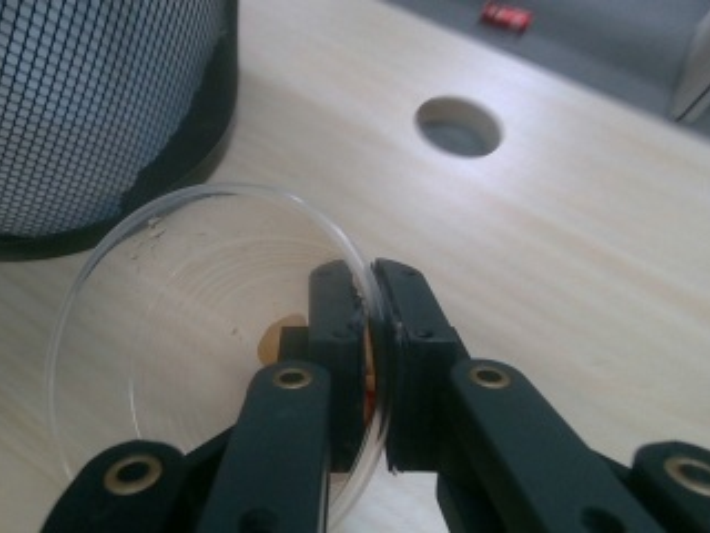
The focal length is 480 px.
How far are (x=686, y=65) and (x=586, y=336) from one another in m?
1.620

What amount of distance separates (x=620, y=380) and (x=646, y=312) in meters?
0.040

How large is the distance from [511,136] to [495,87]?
41 mm

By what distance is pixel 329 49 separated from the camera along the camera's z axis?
299 mm

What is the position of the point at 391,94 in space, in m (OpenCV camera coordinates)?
(0.021, -0.100, 0.283)

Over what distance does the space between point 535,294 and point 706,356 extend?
79 millimetres

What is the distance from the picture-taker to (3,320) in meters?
0.193

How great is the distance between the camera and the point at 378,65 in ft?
0.971

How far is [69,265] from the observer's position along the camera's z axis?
21.1 cm

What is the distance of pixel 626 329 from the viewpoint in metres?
0.229

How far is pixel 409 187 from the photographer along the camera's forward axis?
9.82 inches

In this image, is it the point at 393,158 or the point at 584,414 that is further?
the point at 393,158

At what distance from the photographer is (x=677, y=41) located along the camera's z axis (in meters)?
1.545

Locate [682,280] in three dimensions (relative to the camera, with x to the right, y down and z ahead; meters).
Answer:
(0.158, 0.007, 0.247)

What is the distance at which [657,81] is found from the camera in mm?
1424

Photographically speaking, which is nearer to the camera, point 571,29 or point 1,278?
point 1,278

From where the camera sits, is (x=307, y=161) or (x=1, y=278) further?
(x=307, y=161)
